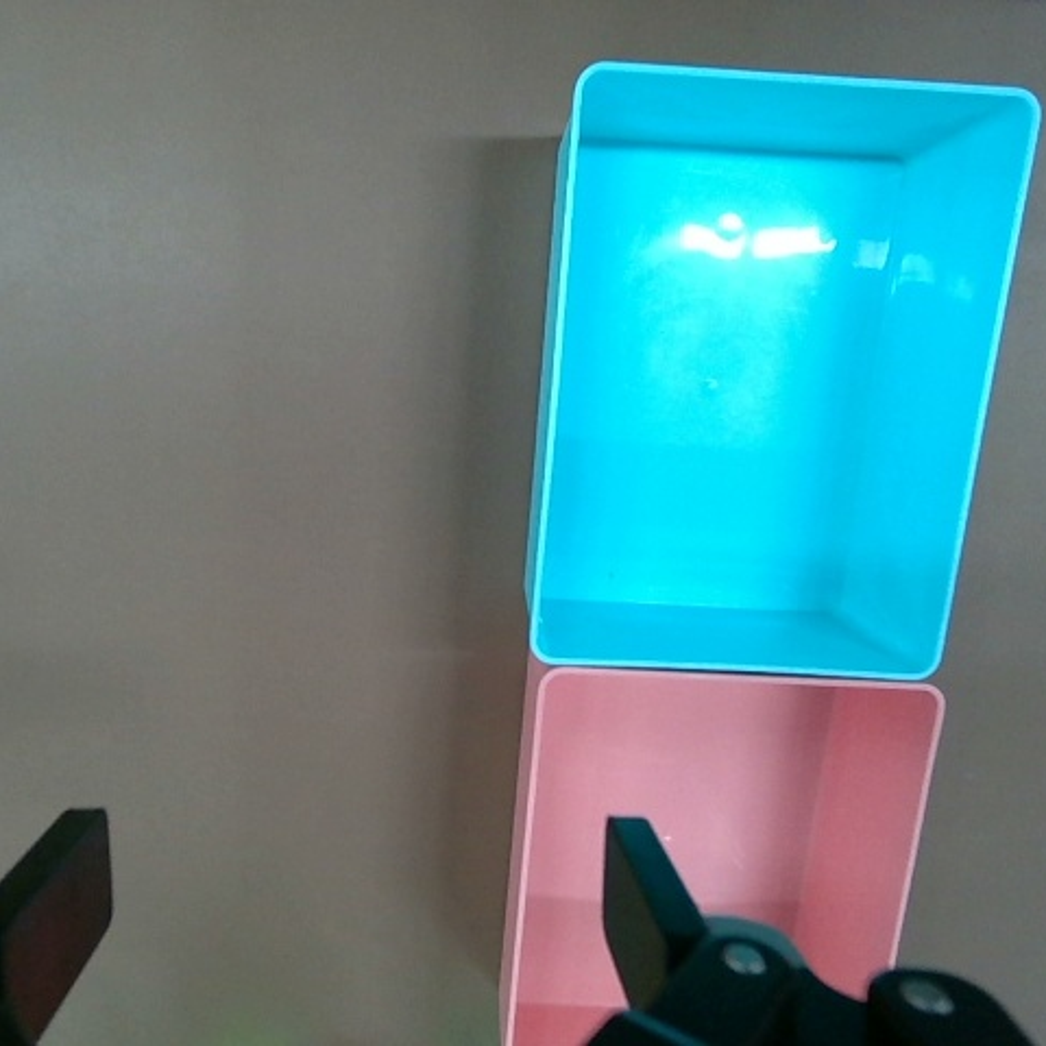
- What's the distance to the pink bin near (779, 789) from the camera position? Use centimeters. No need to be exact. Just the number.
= 61
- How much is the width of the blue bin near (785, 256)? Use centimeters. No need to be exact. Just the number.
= 24
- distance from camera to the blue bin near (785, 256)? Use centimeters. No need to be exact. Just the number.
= 54
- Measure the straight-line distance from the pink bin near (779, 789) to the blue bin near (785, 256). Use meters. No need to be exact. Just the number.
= 0.37
